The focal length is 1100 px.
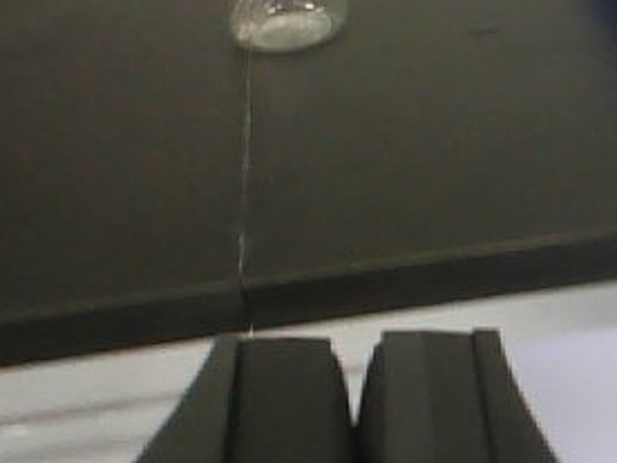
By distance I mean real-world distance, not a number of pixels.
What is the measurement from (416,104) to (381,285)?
0.134m

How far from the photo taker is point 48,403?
18.21 inches

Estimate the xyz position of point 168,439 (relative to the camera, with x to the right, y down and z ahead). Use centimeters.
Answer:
(-1.2, 1.8, 10.0)

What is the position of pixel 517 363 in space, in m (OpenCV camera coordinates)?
(0.088, 0.055, 0.466)

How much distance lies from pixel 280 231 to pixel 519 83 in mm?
159

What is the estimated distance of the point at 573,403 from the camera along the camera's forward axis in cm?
93.1

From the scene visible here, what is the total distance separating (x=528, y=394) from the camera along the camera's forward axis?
91.6cm

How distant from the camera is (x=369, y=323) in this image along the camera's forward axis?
442 millimetres

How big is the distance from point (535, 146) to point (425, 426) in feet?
1.322

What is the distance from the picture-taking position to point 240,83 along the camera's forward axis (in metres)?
0.582

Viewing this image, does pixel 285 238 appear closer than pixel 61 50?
Yes

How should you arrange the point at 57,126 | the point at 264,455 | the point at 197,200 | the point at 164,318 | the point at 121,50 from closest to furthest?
the point at 264,455 < the point at 164,318 < the point at 197,200 < the point at 57,126 < the point at 121,50

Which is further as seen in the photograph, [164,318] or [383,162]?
[383,162]

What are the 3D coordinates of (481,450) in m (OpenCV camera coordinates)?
(0.015, 0.019, 0.097)

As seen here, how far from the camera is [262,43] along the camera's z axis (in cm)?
60.5

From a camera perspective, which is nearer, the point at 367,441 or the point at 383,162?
the point at 367,441

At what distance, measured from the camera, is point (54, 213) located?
1.634ft

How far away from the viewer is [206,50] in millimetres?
625

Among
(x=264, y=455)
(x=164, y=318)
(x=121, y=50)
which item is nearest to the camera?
(x=264, y=455)

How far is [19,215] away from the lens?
50.0cm

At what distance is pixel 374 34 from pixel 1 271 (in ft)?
0.834

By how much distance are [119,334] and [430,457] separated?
357 mm

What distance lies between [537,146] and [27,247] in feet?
0.741
